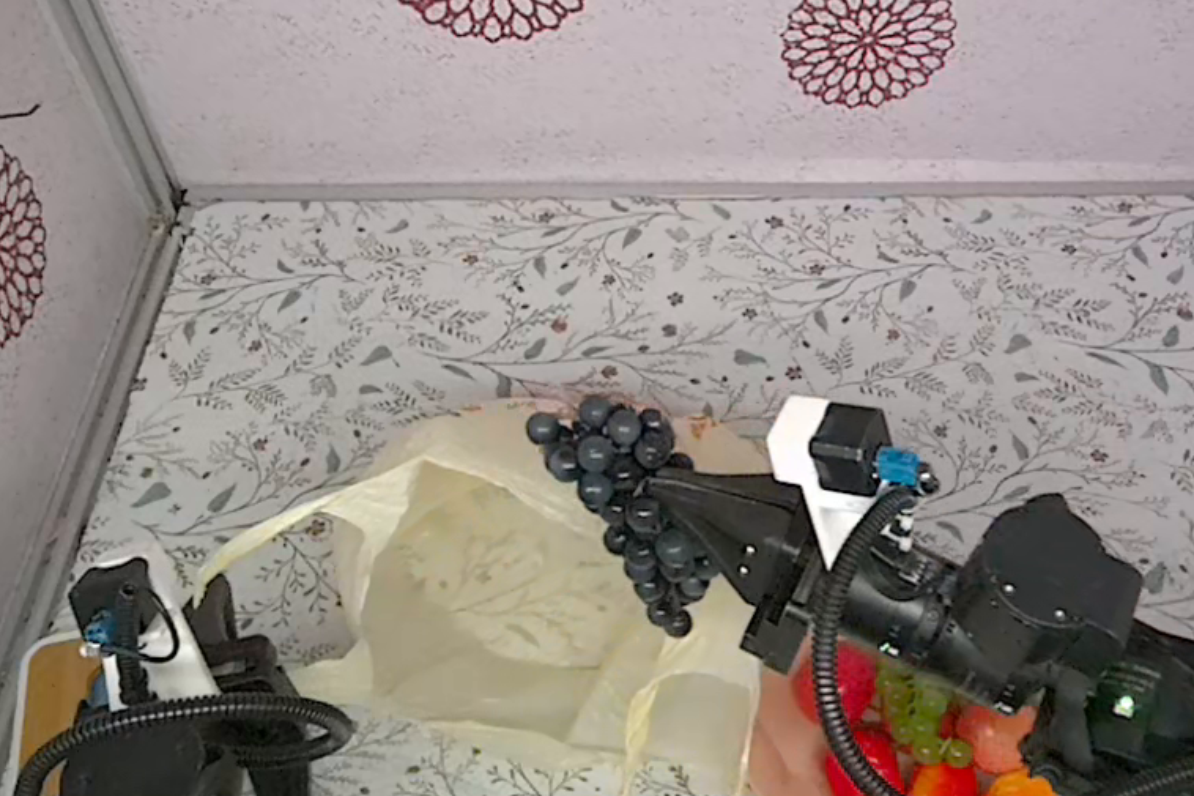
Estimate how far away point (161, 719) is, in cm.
51.6
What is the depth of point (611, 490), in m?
0.596
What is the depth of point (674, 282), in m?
1.164
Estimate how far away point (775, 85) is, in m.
1.195
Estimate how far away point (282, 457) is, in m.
1.033
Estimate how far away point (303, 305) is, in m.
1.144
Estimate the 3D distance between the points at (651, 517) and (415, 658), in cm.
44.7
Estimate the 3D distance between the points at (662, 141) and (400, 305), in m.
0.321
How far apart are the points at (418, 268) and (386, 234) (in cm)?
5.9
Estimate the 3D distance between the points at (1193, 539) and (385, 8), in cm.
86.1
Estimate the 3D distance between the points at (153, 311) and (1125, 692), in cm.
95.9
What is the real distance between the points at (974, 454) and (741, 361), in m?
0.228
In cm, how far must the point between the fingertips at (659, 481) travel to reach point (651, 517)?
2.2
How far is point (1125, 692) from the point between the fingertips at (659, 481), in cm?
24.2
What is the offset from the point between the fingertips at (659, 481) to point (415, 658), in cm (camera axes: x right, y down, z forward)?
-20.2, 19.6, 34.3
